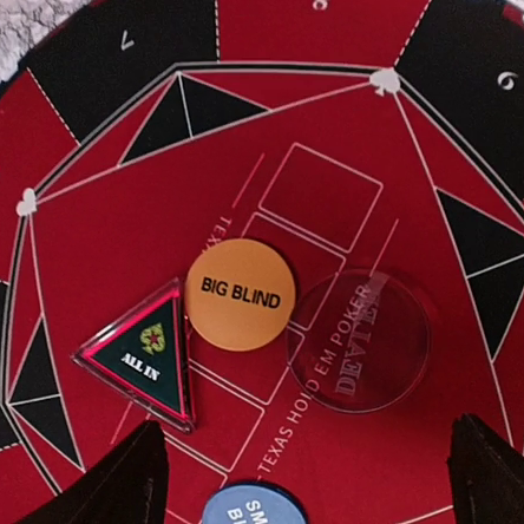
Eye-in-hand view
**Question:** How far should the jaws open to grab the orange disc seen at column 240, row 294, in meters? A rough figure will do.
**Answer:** 0.05 m

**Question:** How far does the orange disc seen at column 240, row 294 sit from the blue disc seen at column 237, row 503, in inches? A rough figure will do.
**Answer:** 4 in

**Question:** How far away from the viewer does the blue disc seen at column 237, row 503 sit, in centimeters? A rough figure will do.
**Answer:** 15 cm

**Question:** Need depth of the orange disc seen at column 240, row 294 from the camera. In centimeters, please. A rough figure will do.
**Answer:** 17 cm

